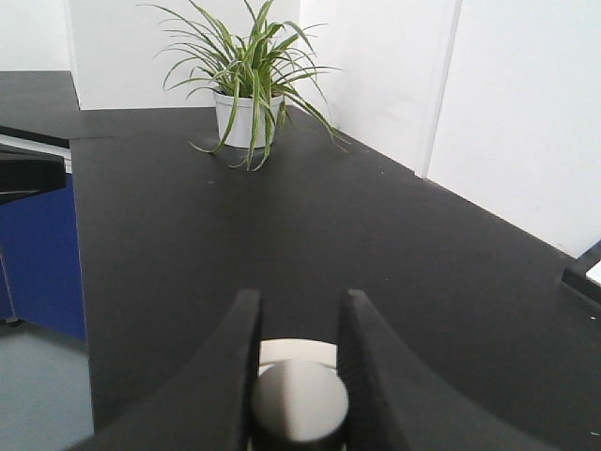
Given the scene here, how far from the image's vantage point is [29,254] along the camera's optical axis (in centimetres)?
139.7

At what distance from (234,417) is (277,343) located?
95 millimetres

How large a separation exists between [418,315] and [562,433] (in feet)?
0.653

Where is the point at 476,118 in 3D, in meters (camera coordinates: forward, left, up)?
(0.929, -0.351, 0.177)

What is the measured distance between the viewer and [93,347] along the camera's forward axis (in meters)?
0.509

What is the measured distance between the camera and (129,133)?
3.939ft

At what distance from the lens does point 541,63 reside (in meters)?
0.789

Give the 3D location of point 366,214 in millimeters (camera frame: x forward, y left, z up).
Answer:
(871, -126, -13)

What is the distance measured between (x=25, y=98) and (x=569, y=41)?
4.818 ft

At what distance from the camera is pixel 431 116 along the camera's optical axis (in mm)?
1035

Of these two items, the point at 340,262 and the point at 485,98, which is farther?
the point at 485,98

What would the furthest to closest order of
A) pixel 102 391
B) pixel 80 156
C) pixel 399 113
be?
pixel 399 113 > pixel 80 156 > pixel 102 391

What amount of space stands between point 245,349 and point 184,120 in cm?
134.2

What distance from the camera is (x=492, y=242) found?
803mm

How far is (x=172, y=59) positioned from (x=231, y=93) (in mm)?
383

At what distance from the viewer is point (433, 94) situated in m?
1.022

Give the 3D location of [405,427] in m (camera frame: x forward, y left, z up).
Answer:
(0.074, -0.017, -0.035)

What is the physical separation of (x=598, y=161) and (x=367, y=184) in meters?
0.426

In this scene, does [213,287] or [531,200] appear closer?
[213,287]

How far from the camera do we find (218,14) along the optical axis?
4.742 feet

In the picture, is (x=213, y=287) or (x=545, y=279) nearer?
(x=213, y=287)

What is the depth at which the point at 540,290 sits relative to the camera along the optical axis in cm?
67.6

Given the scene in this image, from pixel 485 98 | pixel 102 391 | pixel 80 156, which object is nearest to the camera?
pixel 102 391
